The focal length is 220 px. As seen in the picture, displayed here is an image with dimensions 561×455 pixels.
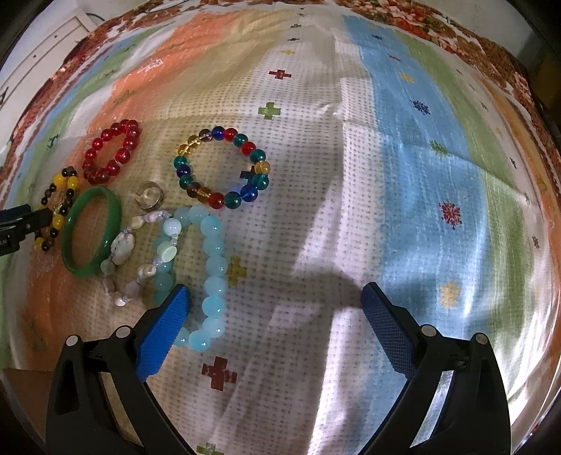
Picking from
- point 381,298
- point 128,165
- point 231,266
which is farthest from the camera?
point 128,165

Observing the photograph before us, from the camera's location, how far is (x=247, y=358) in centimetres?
9.4

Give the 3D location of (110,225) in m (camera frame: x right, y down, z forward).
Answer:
(-0.114, -0.002, 0.113)

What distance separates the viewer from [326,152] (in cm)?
13.0

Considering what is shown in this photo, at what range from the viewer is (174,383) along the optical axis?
87 mm

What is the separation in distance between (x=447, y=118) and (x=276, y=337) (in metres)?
0.26

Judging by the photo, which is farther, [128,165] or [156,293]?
[128,165]

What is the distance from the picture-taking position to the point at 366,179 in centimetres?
12.5

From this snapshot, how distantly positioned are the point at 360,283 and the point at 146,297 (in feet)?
0.40

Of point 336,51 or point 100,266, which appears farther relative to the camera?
point 336,51

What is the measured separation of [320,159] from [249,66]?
0.452ft

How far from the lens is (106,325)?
3.76 inches

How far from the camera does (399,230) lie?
0.12 m

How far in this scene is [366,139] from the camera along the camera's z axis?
134 mm

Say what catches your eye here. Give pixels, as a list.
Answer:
- pale blue bead bracelet [214,263]
- silver ring [151,196]

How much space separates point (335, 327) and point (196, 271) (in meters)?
0.08

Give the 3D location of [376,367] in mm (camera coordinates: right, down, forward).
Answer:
(53, 75, 91)

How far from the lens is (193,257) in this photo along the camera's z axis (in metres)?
0.11
